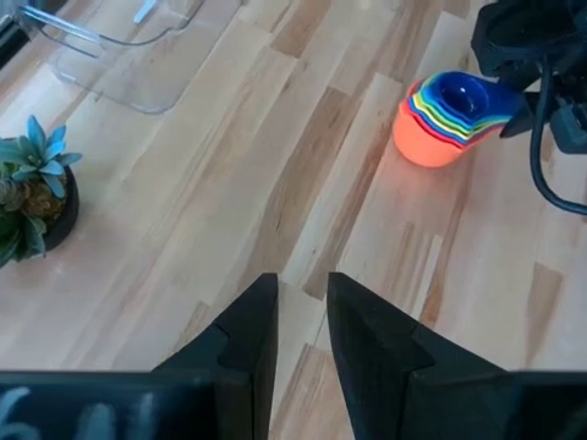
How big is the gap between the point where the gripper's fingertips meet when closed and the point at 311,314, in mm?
257

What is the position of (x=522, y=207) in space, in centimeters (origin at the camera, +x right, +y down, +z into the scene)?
(24.4, -1.4, 43.5)

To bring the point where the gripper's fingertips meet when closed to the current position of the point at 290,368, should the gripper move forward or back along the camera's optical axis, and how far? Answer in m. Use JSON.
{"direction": "forward", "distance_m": 0.228}

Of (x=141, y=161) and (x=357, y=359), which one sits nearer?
(x=357, y=359)

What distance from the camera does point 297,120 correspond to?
0.435m

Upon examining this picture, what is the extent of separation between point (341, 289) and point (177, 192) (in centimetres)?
31.4

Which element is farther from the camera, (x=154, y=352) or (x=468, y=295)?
(x=468, y=295)

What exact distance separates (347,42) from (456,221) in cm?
25.2

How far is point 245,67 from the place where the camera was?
1.480 feet

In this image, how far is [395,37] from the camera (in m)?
0.503

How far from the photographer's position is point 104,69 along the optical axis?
423 mm

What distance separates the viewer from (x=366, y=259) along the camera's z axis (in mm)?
386

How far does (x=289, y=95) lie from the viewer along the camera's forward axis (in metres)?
0.445

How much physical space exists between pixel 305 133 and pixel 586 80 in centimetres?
24.5

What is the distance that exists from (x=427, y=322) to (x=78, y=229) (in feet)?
1.095

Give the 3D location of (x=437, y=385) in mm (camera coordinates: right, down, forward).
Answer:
(19, 22, 53)

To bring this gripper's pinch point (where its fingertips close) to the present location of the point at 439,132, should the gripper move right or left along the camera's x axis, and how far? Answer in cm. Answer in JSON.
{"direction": "right", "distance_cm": 13.3}

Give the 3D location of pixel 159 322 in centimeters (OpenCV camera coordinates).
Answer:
(-11.6, 8.8, 33.5)

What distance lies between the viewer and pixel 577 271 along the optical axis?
415mm

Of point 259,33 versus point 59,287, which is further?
point 259,33

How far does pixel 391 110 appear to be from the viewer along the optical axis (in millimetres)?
459

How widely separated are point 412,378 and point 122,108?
1.397ft

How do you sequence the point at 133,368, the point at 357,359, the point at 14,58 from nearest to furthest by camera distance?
the point at 357,359 → the point at 133,368 → the point at 14,58

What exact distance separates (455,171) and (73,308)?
40.2 centimetres

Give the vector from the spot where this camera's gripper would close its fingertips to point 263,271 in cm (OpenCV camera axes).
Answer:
(-3.2, 2.8, 25.6)

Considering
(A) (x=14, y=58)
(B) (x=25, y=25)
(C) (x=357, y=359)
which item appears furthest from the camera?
(A) (x=14, y=58)

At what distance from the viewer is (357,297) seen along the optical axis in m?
0.089
